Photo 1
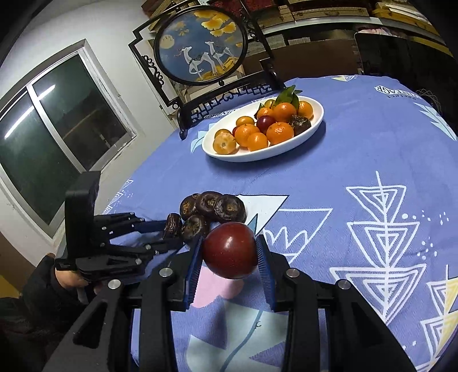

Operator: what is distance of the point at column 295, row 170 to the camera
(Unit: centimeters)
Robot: 24.0
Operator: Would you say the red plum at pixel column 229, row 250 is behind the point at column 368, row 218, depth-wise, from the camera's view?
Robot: no
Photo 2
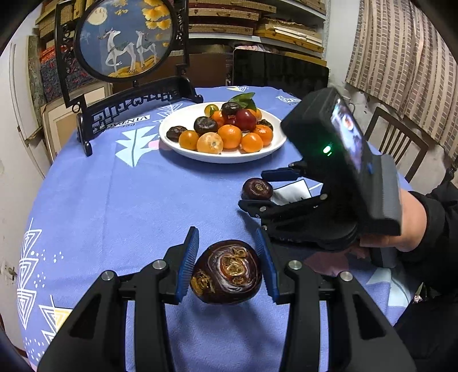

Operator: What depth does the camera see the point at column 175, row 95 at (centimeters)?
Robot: 51.7
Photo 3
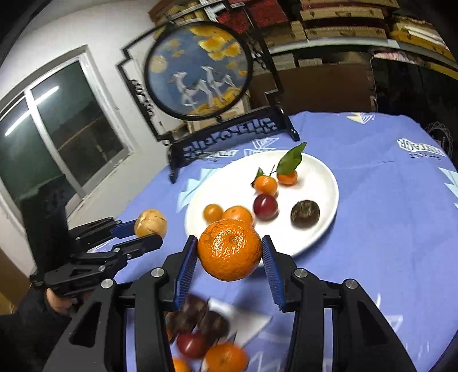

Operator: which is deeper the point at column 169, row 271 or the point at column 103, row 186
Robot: point at column 103, row 186
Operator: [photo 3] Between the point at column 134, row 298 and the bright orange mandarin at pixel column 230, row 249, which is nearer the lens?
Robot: point at column 134, row 298
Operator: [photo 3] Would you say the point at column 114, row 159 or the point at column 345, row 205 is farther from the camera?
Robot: point at column 114, row 159
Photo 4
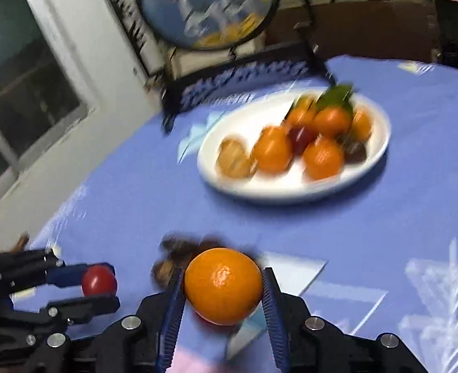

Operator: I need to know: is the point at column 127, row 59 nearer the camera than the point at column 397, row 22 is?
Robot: no
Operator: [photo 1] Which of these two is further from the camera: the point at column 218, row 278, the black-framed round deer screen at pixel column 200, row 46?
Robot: black-framed round deer screen at pixel column 200, row 46
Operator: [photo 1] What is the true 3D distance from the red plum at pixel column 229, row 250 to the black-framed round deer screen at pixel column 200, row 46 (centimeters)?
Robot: 60.3
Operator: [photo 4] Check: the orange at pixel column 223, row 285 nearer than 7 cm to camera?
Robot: no
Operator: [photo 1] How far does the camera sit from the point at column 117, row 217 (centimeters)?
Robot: 22.9
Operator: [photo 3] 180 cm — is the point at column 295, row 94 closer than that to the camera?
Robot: yes
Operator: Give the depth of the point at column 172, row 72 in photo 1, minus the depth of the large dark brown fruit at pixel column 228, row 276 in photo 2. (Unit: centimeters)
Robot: 37.4
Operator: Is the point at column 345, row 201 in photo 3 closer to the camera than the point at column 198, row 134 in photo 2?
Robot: yes
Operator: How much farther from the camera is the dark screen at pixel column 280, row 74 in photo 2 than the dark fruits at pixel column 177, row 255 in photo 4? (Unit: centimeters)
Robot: 92.0
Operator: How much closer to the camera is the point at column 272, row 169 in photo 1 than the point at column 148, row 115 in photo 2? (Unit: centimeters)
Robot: 18.4
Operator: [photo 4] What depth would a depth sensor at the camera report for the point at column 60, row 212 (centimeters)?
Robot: 43.5
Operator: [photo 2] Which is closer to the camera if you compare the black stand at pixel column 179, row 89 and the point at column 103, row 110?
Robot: point at column 103, row 110
